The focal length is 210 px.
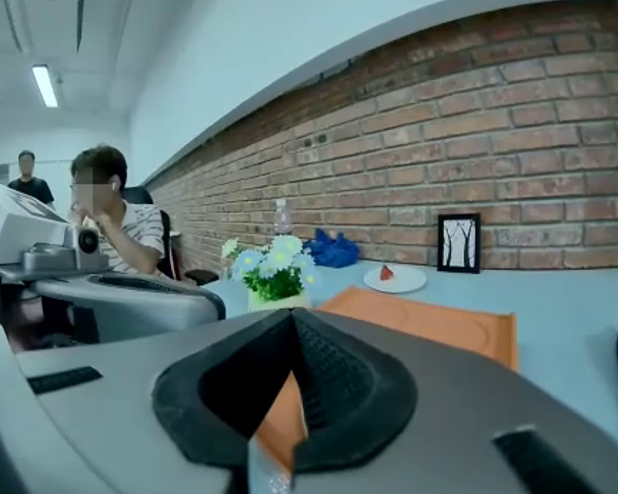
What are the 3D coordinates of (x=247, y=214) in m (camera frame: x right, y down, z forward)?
(-0.336, -0.171, 1.142)

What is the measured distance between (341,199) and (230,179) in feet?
2.526

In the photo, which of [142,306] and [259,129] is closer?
[142,306]

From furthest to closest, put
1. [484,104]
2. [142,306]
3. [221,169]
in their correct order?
[221,169] → [484,104] → [142,306]

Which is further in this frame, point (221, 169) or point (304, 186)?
point (221, 169)

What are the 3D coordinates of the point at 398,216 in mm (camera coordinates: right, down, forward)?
(276, -87, 636)

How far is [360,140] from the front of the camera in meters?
0.642

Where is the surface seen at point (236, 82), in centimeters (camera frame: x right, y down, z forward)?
(-32.8, -74.1, 76.8)

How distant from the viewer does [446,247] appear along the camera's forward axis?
54.7 cm

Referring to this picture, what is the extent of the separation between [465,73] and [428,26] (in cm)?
16.3

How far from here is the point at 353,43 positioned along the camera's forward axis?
0.449 meters

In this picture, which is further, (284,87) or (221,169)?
(221,169)

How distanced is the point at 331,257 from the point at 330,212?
0.182 meters

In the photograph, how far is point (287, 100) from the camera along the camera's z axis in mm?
776

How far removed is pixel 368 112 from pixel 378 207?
12.27 inches

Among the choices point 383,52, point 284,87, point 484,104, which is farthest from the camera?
point 284,87

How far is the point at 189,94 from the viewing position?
1.108 m

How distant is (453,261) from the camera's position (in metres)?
0.537

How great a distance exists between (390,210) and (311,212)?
1.032 feet

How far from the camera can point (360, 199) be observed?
2.301 ft

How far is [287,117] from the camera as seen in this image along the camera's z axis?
0.801 metres

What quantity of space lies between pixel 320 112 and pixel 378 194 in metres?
0.381

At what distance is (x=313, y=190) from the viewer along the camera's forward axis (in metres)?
0.816
